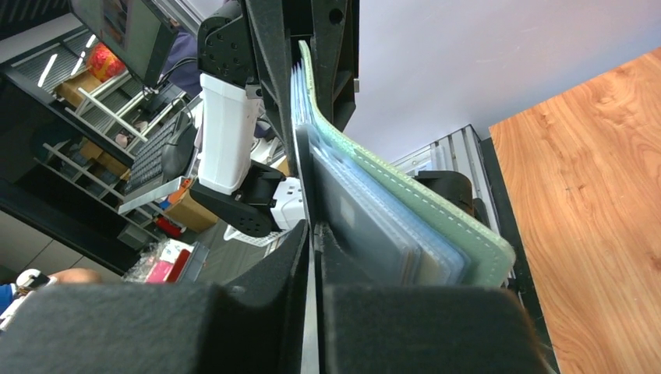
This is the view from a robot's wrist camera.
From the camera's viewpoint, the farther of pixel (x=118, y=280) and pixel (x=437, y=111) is pixel (x=118, y=280).
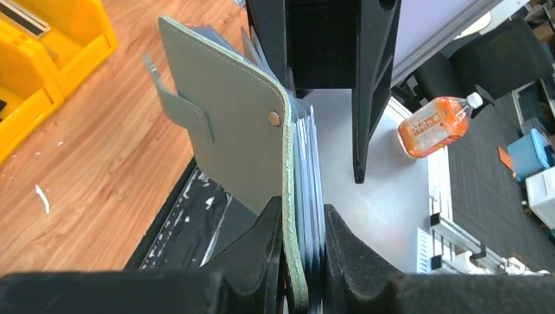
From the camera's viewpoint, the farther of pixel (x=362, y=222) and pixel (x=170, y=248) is pixel (x=362, y=222).
